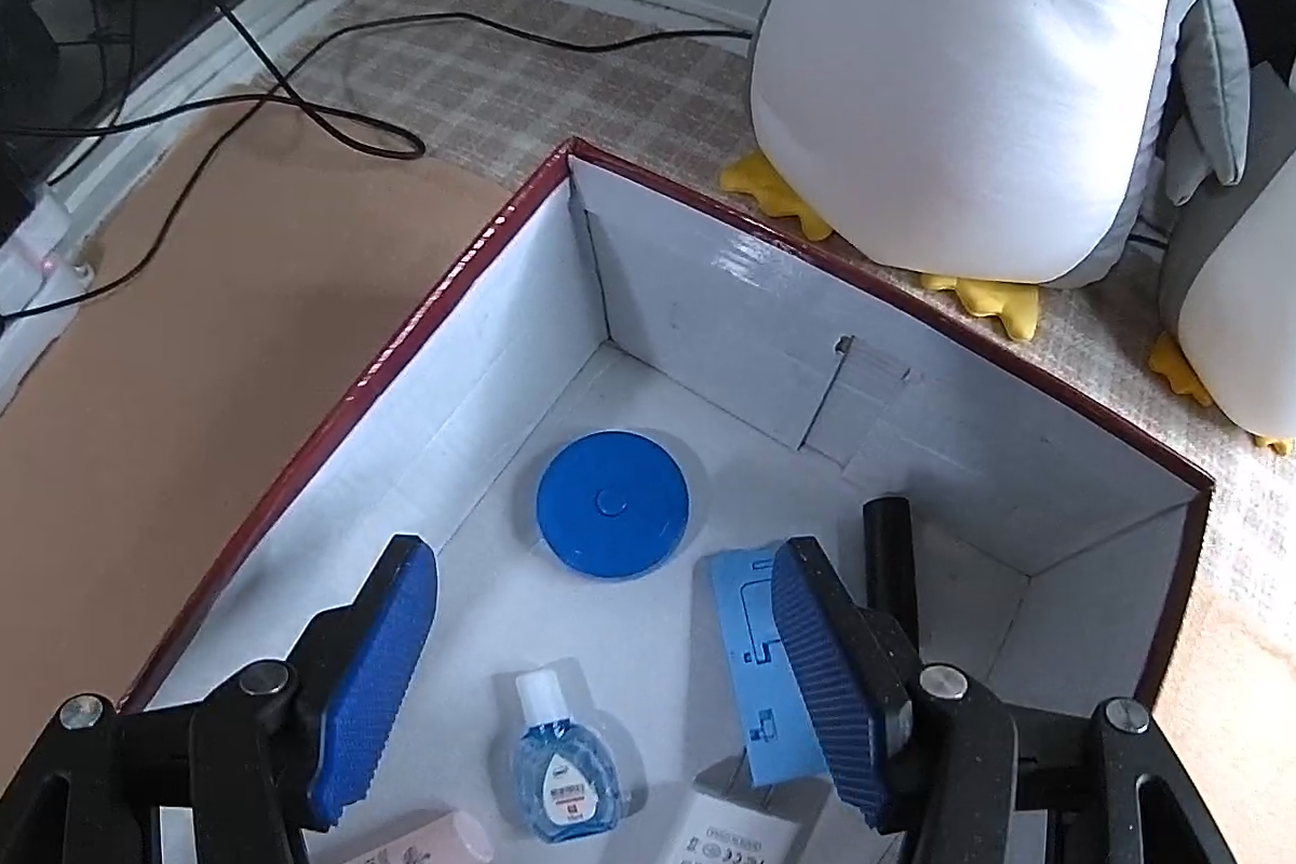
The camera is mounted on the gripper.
Operator: More than 10 cm wide: is that true of the blue disc? Return a boolean.
Robot: False
Operator: In this picture, how far from the camera is the box?
Robot: 22.3 cm
